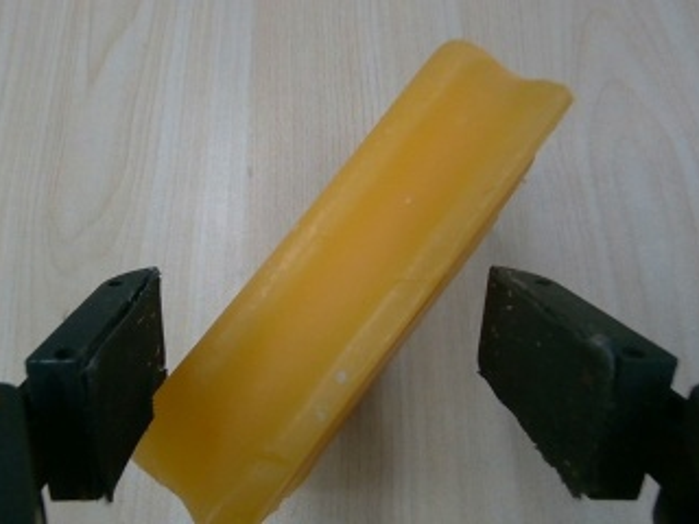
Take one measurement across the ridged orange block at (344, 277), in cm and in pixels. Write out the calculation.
True size: about 2.8 cm
Endpoints: (289, 236), (410, 326)
Size in the image = sqrt((410 - 289)^2 + (326 - 236)^2) = 151 px
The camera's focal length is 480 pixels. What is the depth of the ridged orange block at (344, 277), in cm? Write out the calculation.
Distance = focal length * true size / size in the image = 480 * 2.8 / 151 = 8.9 cm
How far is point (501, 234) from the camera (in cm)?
15.6
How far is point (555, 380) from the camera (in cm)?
7.5
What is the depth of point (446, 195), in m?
0.089
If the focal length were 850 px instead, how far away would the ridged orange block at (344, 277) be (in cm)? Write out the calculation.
Distance = focal length * true size / size in the image = 850 * 2.8 / 151 = 15.8 cm
